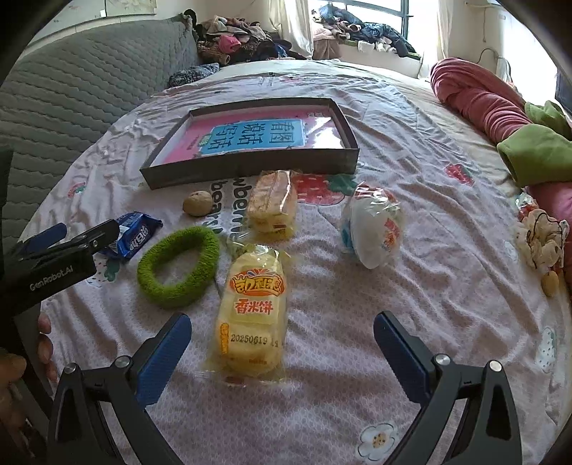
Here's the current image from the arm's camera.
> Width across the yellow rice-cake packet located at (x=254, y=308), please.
Around 4.1 cm across.
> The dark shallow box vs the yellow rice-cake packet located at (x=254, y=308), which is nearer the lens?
That's the yellow rice-cake packet.
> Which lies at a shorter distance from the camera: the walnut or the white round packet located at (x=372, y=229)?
Should be the white round packet.
